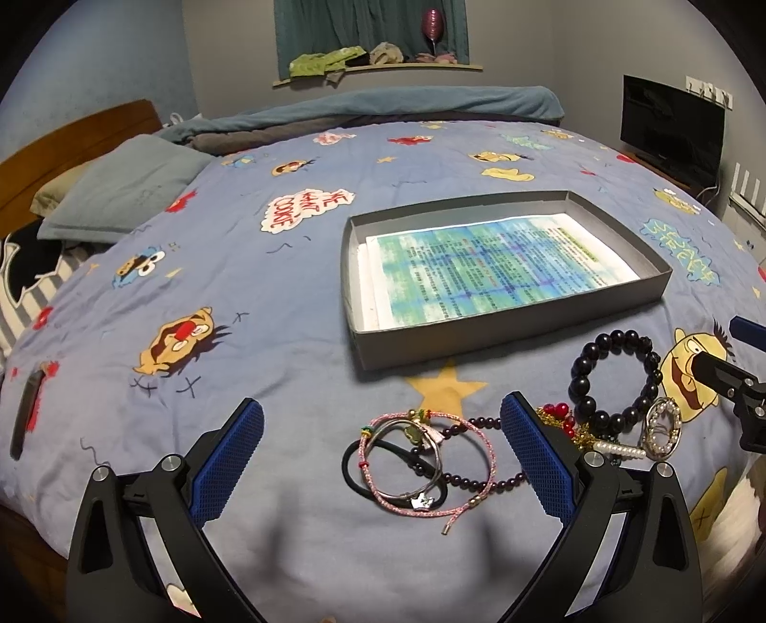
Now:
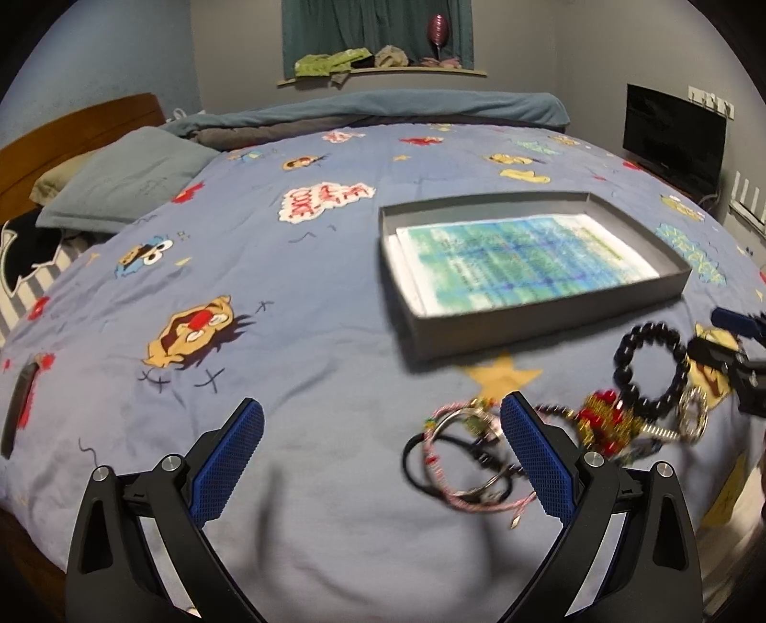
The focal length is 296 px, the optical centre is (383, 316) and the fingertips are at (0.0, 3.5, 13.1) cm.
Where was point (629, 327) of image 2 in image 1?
[594, 335]
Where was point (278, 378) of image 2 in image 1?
[244, 386]
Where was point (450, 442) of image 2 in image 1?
[388, 450]
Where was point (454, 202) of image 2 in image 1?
[426, 208]
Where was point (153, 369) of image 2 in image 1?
[143, 376]
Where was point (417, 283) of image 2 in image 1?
[375, 294]
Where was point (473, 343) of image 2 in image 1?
[416, 355]
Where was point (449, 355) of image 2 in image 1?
[396, 365]
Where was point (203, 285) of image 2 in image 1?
[190, 296]
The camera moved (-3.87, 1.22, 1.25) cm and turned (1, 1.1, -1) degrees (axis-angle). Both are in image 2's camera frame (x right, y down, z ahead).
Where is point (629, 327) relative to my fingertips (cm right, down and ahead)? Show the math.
Same point in image 1: (594, 335)
Lens distortion: too large to triangulate
Estimated depth: about 17.7 cm
Right of the camera: about 20.0 cm
Down from the camera: about 0.8 cm
Offset = (right, down, depth) - fingertips = (20.0, 0.8, 17.7) - (0.0, 3.5, 13.1) = (20.0, -2.7, 4.6) cm
Is that point where the fingertips would close? no
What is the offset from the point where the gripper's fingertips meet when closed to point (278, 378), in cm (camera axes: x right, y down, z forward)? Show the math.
Same point in image 1: (244, 386)
Lens distortion: too large to triangulate
Estimated depth: about 17.6 cm
Right of the camera: about -6.6 cm
Down from the camera: about 3.9 cm
Offset = (right, down, depth) - fingertips = (-6.6, 3.9, 17.6) - (0.0, 3.5, 13.1) = (-6.6, 0.4, 4.5) cm
Is that point where the fingertips would close? no
